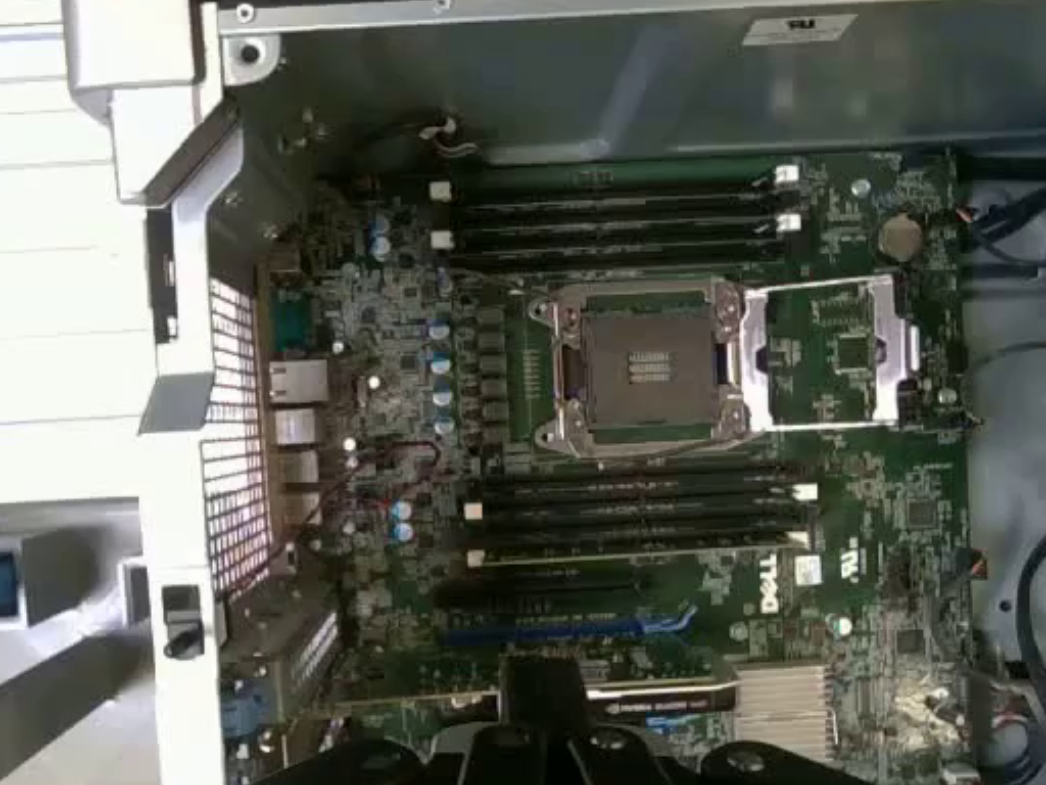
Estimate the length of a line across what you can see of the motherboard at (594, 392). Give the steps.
Real size ~ 22.6 cm
Opposite edges: (593, 166), (597, 710)
Size in pixels = sqrt((597 - 593)**2 + (710 - 166)**2) = 544 px
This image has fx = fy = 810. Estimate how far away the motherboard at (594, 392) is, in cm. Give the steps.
Distance = focal length * real size / size in pixels = 810 * 22.6 / 544 = 33.7 cm
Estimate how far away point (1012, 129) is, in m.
0.344
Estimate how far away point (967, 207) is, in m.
0.360
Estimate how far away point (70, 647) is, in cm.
35.8
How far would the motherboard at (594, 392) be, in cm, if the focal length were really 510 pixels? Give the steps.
Distance = focal length * real size / size in pixels = 510 * 22.6 / 544 = 21.2 cm
